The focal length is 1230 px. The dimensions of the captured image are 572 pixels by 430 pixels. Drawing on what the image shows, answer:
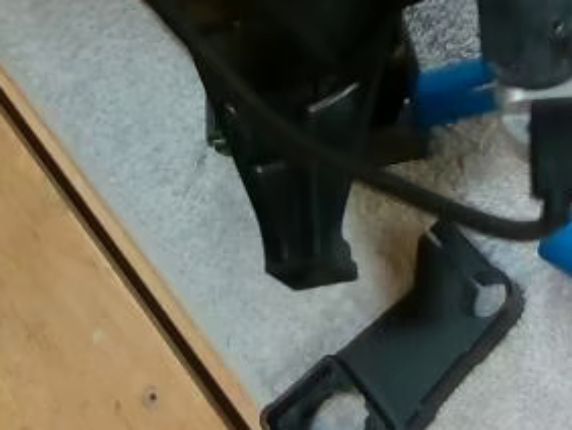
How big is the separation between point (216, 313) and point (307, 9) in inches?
6.40

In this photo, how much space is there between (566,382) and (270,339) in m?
0.104

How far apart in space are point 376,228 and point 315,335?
0.042 metres

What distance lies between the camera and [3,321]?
48.0 cm

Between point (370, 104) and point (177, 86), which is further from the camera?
point (177, 86)

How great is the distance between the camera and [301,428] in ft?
1.324

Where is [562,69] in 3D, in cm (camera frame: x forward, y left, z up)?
(27.1, -6.0, 3.1)

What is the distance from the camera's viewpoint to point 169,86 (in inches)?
18.90

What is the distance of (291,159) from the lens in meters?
0.327

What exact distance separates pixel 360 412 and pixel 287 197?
106 mm

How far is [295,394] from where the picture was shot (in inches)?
15.71

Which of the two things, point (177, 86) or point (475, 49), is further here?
point (177, 86)

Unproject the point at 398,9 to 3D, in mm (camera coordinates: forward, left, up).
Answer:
(334, -30, 54)

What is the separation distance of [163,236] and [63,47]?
101mm

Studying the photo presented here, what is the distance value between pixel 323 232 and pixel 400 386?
0.084 metres

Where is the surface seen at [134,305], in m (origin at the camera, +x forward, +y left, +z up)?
(0.457, 0.056, -0.033)

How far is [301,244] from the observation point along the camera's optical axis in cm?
32.5

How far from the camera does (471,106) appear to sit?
41.2 cm

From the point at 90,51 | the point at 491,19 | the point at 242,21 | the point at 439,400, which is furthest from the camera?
the point at 90,51

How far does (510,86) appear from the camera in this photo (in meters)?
0.276

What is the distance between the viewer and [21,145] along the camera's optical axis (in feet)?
1.650

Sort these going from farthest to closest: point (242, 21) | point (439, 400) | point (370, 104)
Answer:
1. point (439, 400)
2. point (370, 104)
3. point (242, 21)

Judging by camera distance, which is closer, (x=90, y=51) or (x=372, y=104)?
(x=372, y=104)
